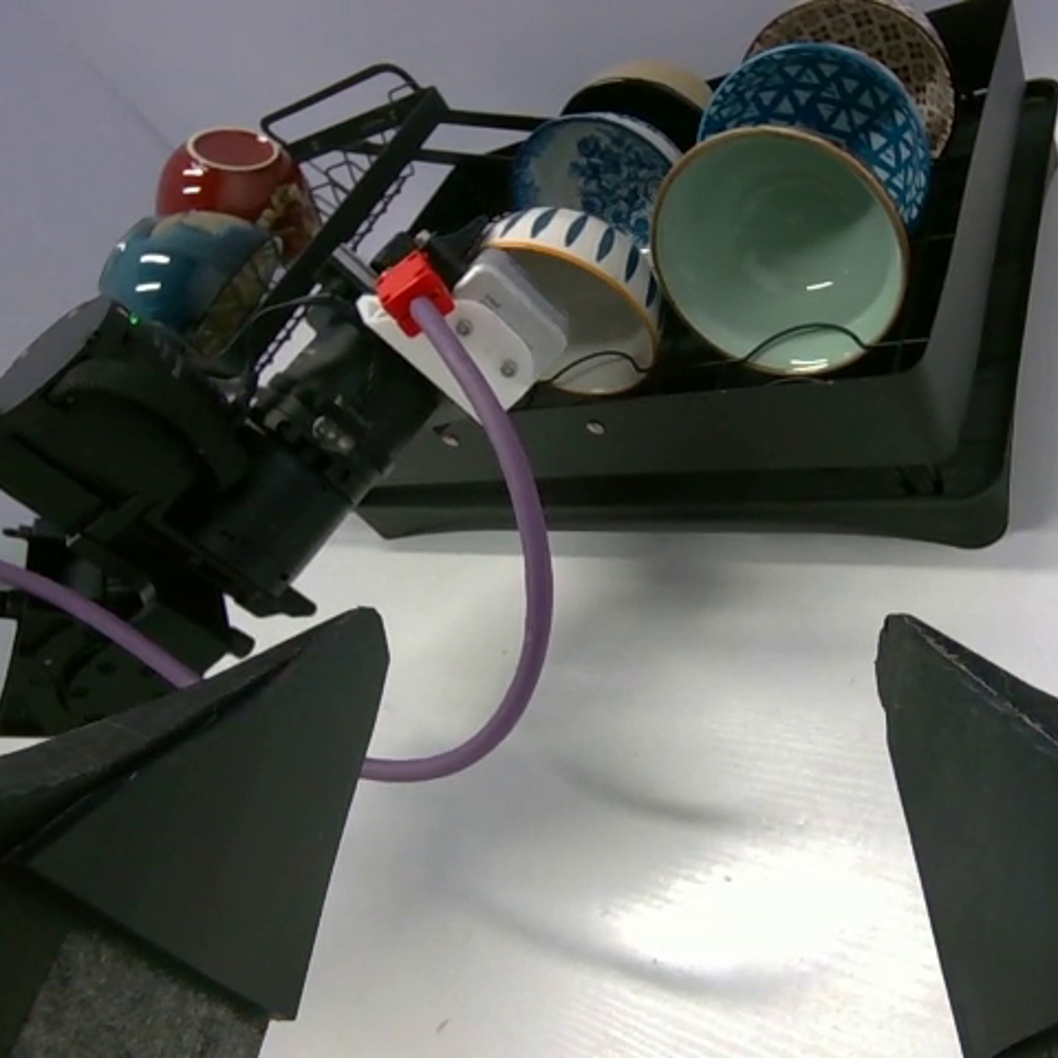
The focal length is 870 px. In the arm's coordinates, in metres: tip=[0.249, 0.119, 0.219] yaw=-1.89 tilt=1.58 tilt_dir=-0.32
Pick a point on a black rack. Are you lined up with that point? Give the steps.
Black rack: at (891, 446)
Spot straight below the gripper: (938, 945)
Gap right in the picture ≈ 0.032 m (as if seen from straight overhead; perspective puts the point's pixel left of the landing spot)
Gap up in the picture ≈ 0.164 m
Picture right, in the arm's axes = (cos(yaw), sin(yaw)) = (cos(-1.89), sin(-1.89)) = (-0.314, -0.949)
Picture up, in the arm's axes = (-sin(yaw), cos(yaw)) = (0.949, -0.314)
Move = gap right × picture right + gap up × picture up = 0.032 × (-0.314, -0.949) + 0.164 × (0.949, -0.314) = (0.146, -0.082) m
Target = tip + move = (0.249, 0.119) + (0.146, -0.082) = (0.395, 0.037) m
Length of the move = √(0.146² + (-0.082)²) = 0.167 m
Lined up (within 0.02 m)? 0.167 ≥ 0.02, so no
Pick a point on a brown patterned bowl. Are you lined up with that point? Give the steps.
Brown patterned bowl: at (907, 56)
Spot straight below the gripper: (938, 945)
Gap right in the picture ≈ 0.088 m (as if seen from straight overhead; perspective puts the point's pixel left of the landing spot)
Gap up in the picture ≈ 0.364 m
Picture right, in the arm's axes = (cos(yaw), sin(yaw)) = (cos(-1.89), sin(-1.89)) = (-0.314, -0.949)
Picture up, in the arm's axes = (-sin(yaw), cos(yaw)) = (0.949, -0.314)
Move = gap right × picture right + gap up × picture up = 0.088 × (-0.314, -0.949) + 0.364 × (0.949, -0.314) = (0.318, -0.198) m
Target = tip + move = (0.249, 0.119) + (0.318, -0.198) = (0.567, -0.079) m
Length of the move = √(0.318² + (-0.198)²) = 0.375 m
Lined up (within 0.02 m)? 0.375 ≥ 0.02, so no
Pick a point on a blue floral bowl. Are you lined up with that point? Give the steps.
Blue floral bowl: at (602, 166)
Spot straight below the gripper: (938, 945)
Gap right in the picture ≈ -0.086 m
Gap up in the picture ≈ 0.409 m
Picture right, in the arm's axes = (cos(yaw), sin(yaw)) = (cos(-1.89), sin(-1.89)) = (-0.314, -0.949)
Picture up, in the arm's axes = (-sin(yaw), cos(yaw)) = (0.949, -0.314)
Move = gap right × picture right + gap up × picture up = -0.086 × (-0.314, -0.949) + 0.409 × (0.949, -0.314) = (0.415, -0.047) m
Target = tip + move = (0.249, 0.119) + (0.415, -0.047) = (0.664, 0.072) m
Length of the move = √(0.415² + (-0.047)²) = 0.418 m
Lined up (within 0.02 m)? 0.418 ≥ 0.02, so no
